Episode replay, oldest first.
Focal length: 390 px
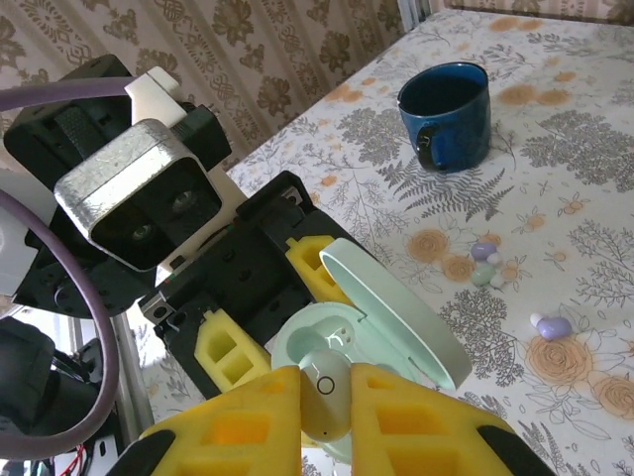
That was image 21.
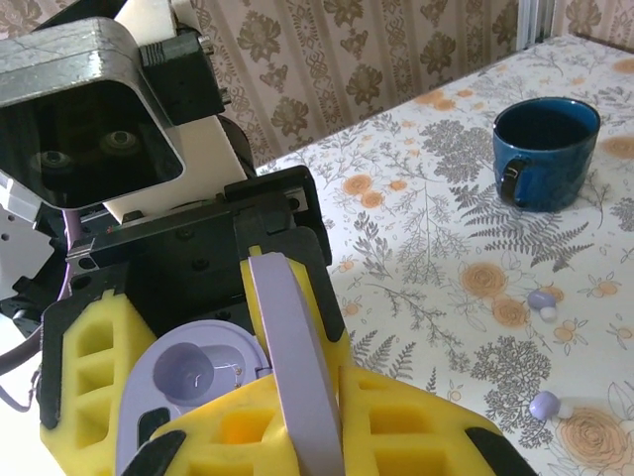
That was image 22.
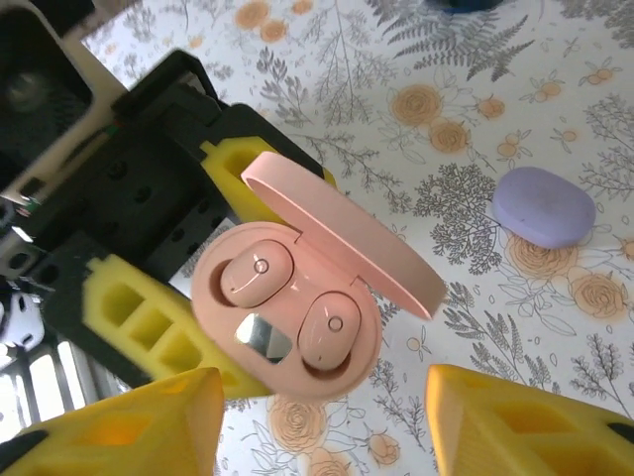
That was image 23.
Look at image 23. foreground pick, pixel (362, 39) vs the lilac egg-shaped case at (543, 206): lilac egg-shaped case at (543, 206)
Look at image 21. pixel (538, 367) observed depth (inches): 11
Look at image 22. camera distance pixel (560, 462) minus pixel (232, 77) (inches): -14
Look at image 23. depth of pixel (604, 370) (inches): 9
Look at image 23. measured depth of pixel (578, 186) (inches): 9
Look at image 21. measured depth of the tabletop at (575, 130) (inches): 16
